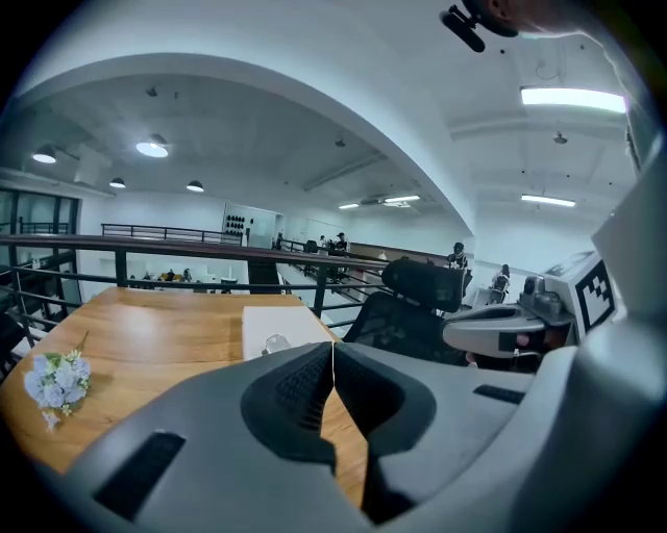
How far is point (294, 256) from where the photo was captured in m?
0.986

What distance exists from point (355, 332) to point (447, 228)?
215.81 inches

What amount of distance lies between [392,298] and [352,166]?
4448 millimetres

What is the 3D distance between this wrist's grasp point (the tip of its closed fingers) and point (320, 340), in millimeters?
354

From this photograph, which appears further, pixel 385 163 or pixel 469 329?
pixel 385 163

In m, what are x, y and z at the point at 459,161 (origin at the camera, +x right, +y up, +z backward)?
(2.577, 2.148, -2.346)

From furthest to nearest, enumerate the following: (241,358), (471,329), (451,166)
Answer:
(451,166) > (241,358) > (471,329)

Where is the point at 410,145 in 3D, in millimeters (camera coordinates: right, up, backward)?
(845, 1334, -1370)

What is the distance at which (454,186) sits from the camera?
2.281m

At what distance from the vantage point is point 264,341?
1.222 ft

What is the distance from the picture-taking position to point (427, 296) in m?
0.528

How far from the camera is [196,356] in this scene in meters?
0.298

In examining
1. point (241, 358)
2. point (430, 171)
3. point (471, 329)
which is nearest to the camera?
point (471, 329)

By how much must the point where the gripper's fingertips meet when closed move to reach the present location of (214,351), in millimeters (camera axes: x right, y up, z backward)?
(-333, -180, -231)

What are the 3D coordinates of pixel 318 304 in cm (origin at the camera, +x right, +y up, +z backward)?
(-11.0, -28.9, -117.5)

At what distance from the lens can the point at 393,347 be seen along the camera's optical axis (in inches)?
23.24

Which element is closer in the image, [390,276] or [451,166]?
[390,276]

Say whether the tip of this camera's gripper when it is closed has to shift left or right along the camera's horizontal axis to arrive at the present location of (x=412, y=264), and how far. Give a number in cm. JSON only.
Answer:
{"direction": "right", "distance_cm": 32.5}

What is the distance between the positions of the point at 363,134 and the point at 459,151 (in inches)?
110.14

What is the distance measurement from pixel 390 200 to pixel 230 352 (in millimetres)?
5535

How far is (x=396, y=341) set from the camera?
59.5 centimetres

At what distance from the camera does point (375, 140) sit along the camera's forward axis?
124.0 cm

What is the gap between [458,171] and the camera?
7.745 ft

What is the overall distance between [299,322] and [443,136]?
3.355m

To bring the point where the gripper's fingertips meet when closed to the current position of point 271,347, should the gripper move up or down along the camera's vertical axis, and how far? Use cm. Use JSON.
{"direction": "down", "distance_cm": 11.7}

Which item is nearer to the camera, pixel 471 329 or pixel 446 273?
pixel 471 329

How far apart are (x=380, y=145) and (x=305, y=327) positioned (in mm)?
1725
